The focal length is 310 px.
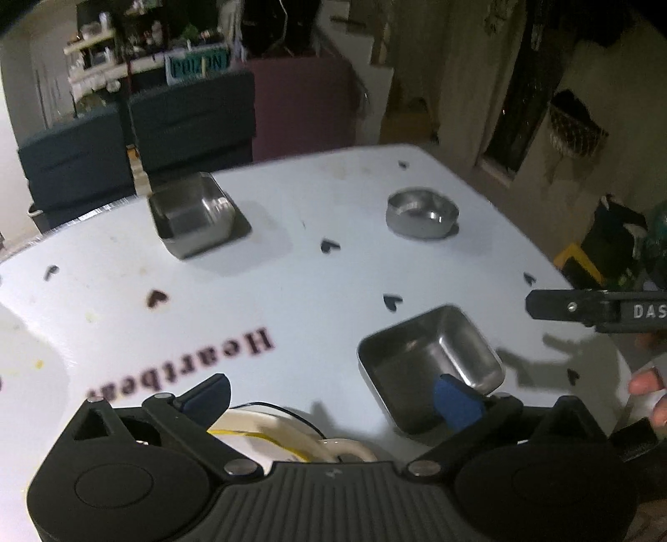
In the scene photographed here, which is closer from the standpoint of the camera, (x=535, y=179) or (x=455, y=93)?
(x=535, y=179)

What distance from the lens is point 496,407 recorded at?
86 millimetres

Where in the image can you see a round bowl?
[421,213]

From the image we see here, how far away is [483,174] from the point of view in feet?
7.425

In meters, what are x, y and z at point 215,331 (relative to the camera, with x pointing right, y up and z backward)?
(-0.125, -0.027, -0.319)

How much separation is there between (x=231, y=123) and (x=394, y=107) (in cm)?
207.5

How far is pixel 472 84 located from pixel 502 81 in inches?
11.07

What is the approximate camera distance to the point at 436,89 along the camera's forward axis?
220.2cm

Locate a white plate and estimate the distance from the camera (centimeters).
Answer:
(292,438), 20.4 centimeters

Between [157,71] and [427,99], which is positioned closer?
[157,71]

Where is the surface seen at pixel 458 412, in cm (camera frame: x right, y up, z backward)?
(5.0, -4.2, -11.2)

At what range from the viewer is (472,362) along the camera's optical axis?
309 millimetres

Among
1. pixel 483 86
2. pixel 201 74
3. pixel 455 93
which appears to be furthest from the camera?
pixel 455 93

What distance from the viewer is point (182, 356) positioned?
0.296 meters

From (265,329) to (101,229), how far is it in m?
0.339

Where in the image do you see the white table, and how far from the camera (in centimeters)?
(292,284), 36.9 centimeters

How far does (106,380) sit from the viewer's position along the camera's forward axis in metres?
0.264

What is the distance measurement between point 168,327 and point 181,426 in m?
0.274

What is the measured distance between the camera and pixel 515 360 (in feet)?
1.114

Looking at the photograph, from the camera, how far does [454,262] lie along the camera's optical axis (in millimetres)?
427
